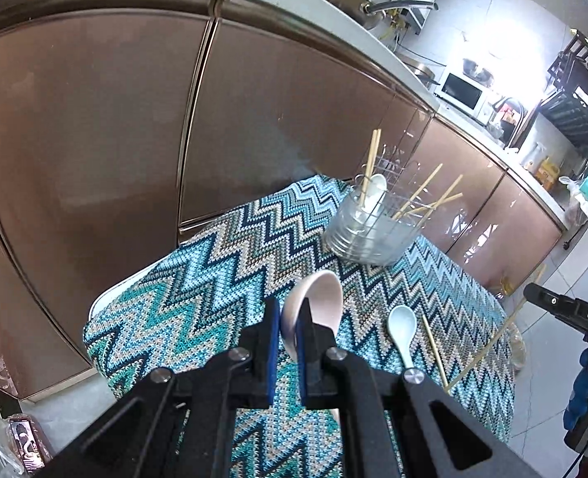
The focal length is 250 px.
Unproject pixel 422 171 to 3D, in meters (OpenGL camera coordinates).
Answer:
(0.642, 0.333, -1.120)

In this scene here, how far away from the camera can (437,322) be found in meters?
0.349

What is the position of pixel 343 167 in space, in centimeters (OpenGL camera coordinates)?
(13.6, 19.3, -66.2)

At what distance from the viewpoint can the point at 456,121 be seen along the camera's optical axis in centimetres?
91.8

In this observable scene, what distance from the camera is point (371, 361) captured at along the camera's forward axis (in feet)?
0.857

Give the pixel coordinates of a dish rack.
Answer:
(576, 112)

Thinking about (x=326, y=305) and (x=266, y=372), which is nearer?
(x=266, y=372)

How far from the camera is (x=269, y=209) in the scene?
1.331 feet

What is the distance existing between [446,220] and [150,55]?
1312mm

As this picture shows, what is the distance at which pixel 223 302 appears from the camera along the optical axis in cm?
25.4

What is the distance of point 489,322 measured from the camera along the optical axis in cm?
40.0

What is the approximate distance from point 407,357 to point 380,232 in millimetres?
175

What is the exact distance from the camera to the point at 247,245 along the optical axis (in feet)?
1.083

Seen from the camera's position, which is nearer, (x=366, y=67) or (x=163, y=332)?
(x=163, y=332)

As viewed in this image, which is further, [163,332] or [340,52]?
[340,52]

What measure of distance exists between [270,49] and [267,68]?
28 millimetres

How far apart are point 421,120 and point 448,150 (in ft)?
0.745

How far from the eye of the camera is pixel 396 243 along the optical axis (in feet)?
1.202
